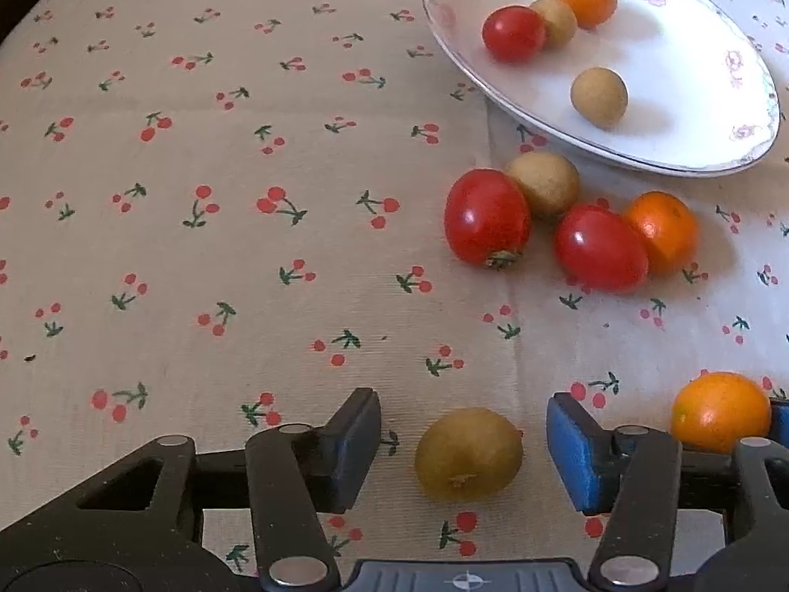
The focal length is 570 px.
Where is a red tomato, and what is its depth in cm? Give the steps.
Location: (487, 217)
Opposite edges: (478, 265), (497, 170)
Size in the image = sqrt((497 - 478)**2 + (265 - 170)**2) = 97 px
Real size ~ 3.4 cm
Depth = focal length * real size / size in the image = 570 * 3.4 / 97 = 20.0 cm
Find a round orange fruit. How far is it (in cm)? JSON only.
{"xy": [721, 406], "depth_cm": 16.9}
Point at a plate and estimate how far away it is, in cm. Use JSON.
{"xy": [703, 115], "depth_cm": 26.0}
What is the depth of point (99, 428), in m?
0.14
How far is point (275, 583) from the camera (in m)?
0.06
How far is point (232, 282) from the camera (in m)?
0.18
